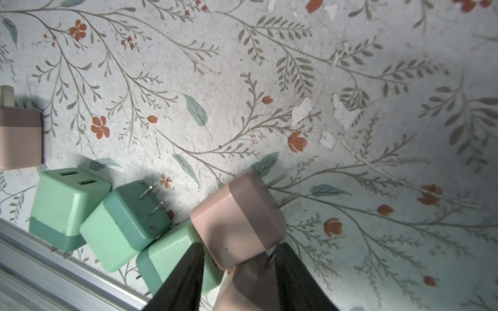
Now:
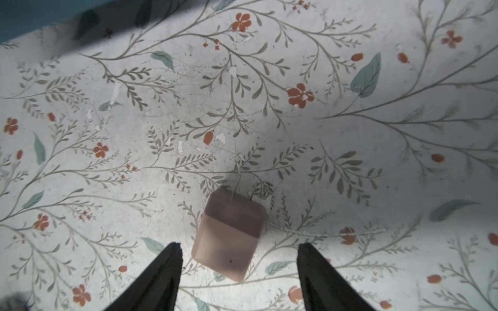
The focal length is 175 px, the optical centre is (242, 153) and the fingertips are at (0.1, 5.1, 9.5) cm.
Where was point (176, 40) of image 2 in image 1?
out of view
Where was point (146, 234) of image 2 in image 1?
[191, 93]
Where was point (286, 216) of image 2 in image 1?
[366, 141]
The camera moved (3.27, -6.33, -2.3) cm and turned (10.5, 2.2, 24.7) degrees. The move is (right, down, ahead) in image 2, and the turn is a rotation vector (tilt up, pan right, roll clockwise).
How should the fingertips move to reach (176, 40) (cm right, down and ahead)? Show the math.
Same point in image 1: out of view, so can't triangulate
Depth ≈ 15.2 cm
Right of the camera ≈ -5.8 cm
Down from the camera ≈ -9.2 cm
From the fingertips = (right, down, depth) - fingertips = (-5.8, -9.2, 15.2) - (0.1, 5.1, 9.5) = (-5.9, -14.3, 5.7) cm
Between the fingers? no
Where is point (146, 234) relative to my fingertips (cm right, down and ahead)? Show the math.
Same point in image 1: (191, 93)
Lens distortion: small, but non-square pixels can throw off triangulation
Depth ≈ 15.1 cm
Right of the camera ≈ -8.3 cm
Down from the camera ≈ 6.6 cm
From the fingertips = (right, down, depth) - fingertips = (-8.3, 6.6, 15.1) - (0.1, 5.1, 9.5) = (-8.4, 1.5, 5.6) cm
Between the fingers? no
